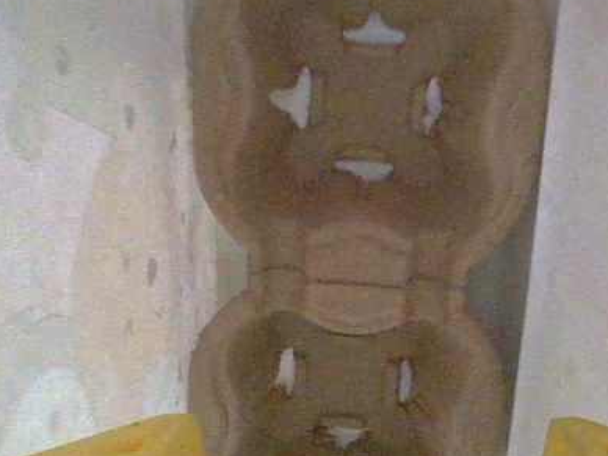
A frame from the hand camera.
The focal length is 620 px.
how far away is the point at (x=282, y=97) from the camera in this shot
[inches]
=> 8.7 inches
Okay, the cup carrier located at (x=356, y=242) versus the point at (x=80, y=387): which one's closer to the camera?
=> The point at (x=80, y=387)
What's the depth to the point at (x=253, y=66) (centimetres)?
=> 19.5 centimetres
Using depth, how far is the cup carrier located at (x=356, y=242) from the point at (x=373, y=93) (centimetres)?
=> 5.5 centimetres
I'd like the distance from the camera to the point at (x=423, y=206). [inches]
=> 8.2 inches
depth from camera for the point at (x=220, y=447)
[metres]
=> 0.216 metres
